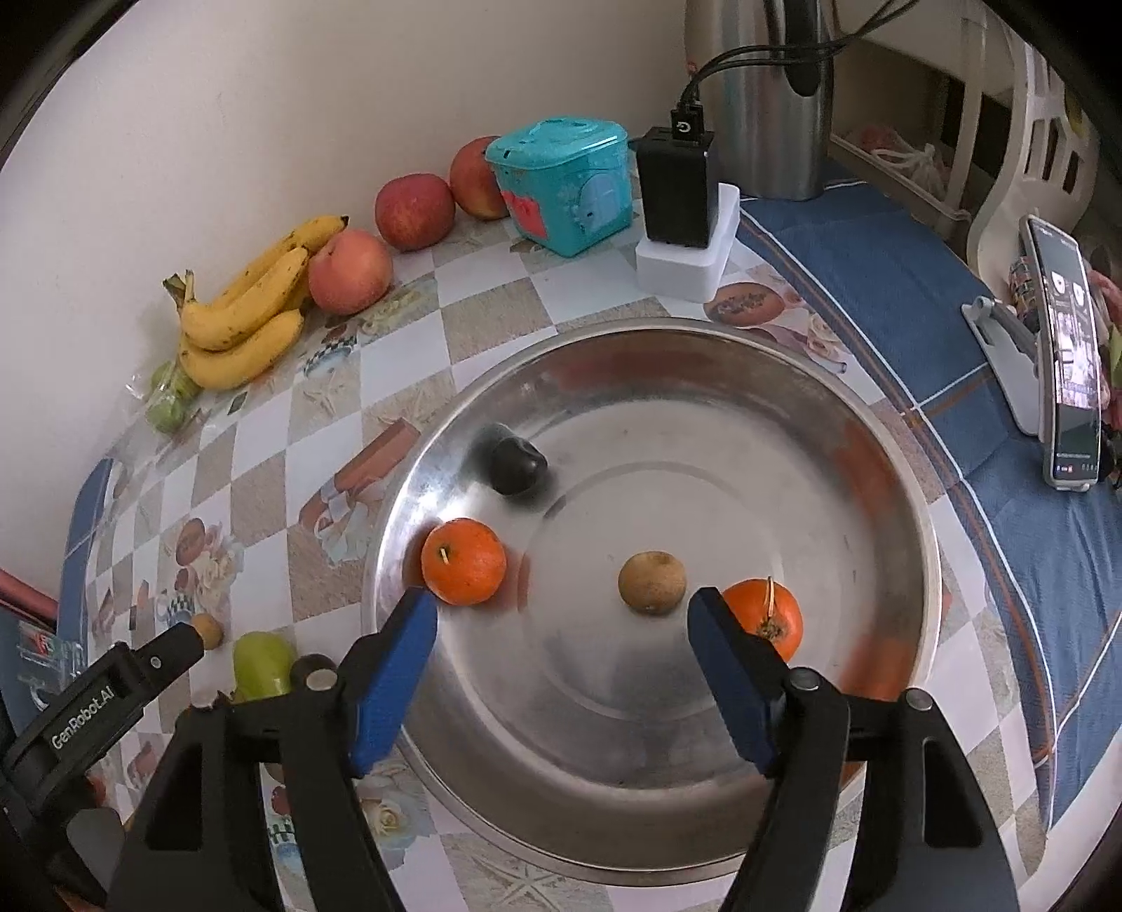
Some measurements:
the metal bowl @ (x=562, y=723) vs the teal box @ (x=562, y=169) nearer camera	metal bowl
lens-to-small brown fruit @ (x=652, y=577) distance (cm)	15.4
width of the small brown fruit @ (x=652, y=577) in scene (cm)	2.6
